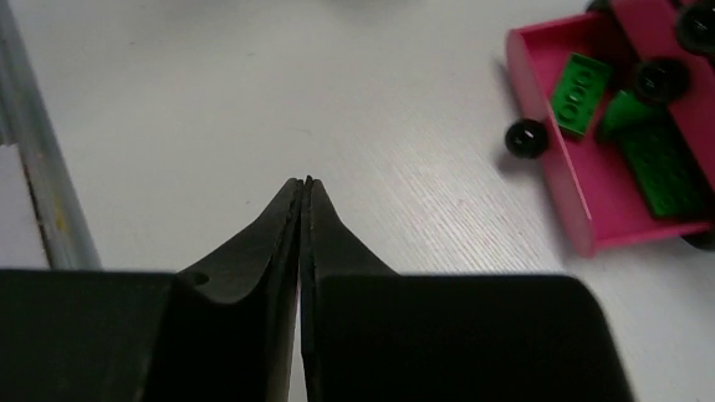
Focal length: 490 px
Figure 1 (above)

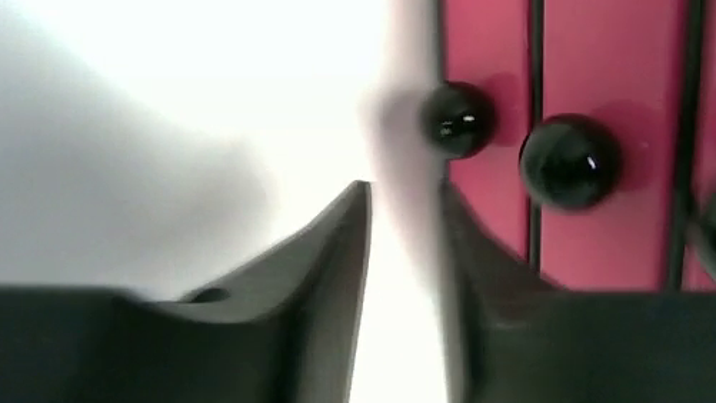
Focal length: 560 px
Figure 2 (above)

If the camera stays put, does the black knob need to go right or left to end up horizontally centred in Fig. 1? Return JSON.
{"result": "left"}
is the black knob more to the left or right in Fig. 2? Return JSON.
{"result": "right"}
